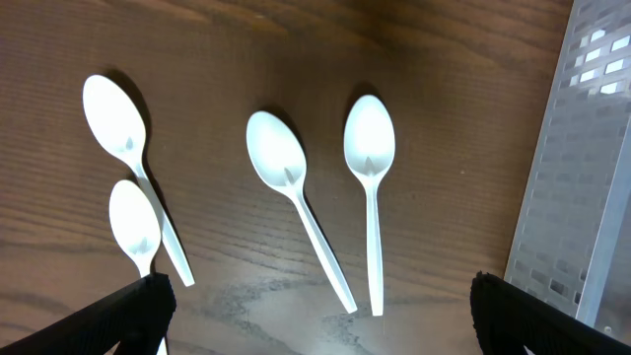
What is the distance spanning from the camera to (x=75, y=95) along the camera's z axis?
240 millimetres

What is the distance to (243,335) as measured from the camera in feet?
0.826

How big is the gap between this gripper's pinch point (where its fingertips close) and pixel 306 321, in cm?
17.5

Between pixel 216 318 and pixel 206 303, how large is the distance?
1.4 cm

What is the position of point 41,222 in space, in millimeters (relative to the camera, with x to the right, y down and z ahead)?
(-214, 34, 245)

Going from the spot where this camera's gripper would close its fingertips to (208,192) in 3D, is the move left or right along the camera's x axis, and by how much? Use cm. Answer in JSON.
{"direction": "left", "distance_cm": 8.3}

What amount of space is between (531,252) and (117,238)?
301mm

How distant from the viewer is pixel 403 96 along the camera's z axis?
0.242 meters

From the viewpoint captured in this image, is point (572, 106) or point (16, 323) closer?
point (572, 106)

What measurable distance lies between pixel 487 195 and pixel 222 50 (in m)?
0.231

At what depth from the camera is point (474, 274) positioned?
25.0cm

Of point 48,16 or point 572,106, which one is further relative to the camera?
point 48,16

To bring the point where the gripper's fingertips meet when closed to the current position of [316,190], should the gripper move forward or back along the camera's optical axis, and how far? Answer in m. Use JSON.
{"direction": "forward", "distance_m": 0.150}

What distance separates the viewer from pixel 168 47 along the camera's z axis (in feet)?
0.785

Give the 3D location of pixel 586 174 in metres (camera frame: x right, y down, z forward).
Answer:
(0.160, -0.003, 0.189)

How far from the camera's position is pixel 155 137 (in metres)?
0.243

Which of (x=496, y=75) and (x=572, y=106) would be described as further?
(x=496, y=75)

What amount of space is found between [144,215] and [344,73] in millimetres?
183

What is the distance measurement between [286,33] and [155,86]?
10.7cm

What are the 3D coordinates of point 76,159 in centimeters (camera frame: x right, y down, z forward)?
(-18.6, -1.5, 24.3)

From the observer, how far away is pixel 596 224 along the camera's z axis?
172mm

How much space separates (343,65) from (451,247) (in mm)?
162

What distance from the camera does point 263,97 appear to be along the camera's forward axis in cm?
24.2

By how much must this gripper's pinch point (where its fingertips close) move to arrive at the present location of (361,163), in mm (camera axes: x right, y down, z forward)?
(33, -45, 141)

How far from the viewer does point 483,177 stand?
0.246 meters
